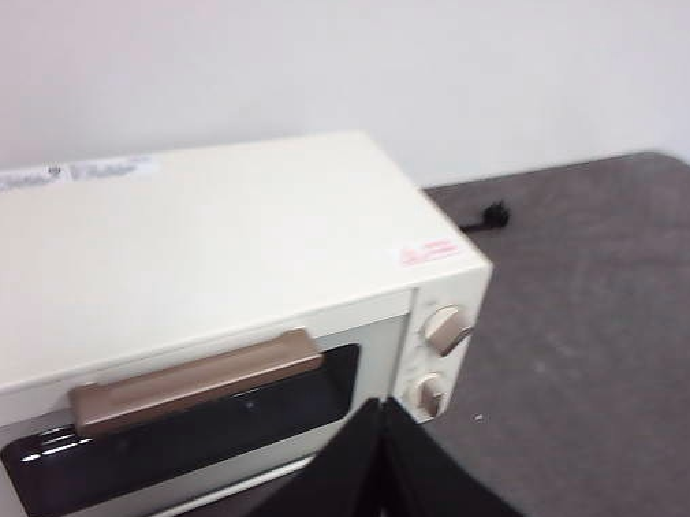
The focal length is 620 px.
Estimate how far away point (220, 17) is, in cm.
62.5
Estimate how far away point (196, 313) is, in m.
0.360
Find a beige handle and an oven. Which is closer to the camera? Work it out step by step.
Beige handle: at (194, 382), depth ≈ 33.9 cm
Oven: at (181, 252), depth ≈ 39.9 cm
Compare the depths: 33.9 < 39.9
Answer: beige handle
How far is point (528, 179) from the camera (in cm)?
96.1
